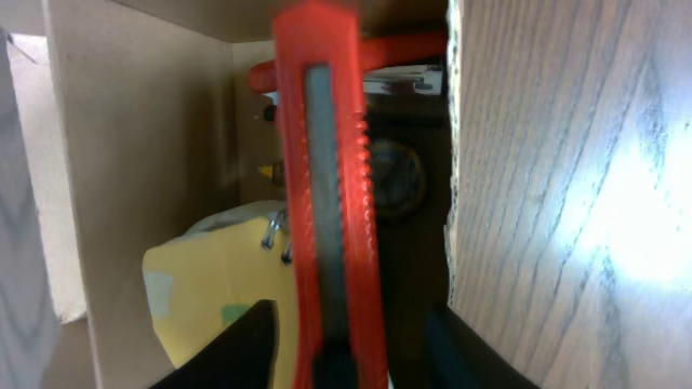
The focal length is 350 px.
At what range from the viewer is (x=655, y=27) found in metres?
0.146

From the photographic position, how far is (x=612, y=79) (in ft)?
0.504

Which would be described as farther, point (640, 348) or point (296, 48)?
point (640, 348)

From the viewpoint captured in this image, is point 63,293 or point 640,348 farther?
point 63,293

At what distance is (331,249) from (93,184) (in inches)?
4.21

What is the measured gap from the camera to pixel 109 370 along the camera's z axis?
0.148 metres

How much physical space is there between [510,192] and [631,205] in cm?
5.2

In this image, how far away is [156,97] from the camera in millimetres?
159

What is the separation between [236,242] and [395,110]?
9.9cm

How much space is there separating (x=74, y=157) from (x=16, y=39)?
5.85 inches

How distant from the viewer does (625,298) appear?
16.6 cm

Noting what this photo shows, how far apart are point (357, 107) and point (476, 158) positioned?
0.110m

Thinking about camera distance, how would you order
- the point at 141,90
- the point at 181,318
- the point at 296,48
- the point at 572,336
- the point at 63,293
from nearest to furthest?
the point at 296,48 → the point at 181,318 → the point at 141,90 → the point at 572,336 → the point at 63,293

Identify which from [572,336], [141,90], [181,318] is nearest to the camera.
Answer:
[181,318]

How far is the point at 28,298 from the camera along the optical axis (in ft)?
1.026

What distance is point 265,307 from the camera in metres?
0.088

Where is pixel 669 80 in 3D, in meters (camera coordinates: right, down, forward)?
(0.136, -0.049, 0.148)

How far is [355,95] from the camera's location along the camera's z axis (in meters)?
0.086

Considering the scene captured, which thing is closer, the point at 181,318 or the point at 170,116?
the point at 181,318

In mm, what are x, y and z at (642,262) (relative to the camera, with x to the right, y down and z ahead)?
(136, 31, 161)

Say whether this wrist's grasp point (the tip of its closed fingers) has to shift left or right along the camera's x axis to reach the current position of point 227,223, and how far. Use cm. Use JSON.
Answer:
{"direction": "left", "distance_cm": 4.4}

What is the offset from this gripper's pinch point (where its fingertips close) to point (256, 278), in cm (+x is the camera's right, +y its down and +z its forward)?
(-3.0, -0.6, 2.4)

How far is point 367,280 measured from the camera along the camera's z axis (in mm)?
88

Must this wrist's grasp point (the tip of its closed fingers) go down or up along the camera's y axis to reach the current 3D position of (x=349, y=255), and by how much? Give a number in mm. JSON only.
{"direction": "up", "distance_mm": 19}

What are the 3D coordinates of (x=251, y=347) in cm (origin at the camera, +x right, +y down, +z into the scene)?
(-2.1, 3.3, 7.6)

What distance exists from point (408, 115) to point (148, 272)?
0.132 meters

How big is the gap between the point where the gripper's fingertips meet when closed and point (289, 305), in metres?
0.027
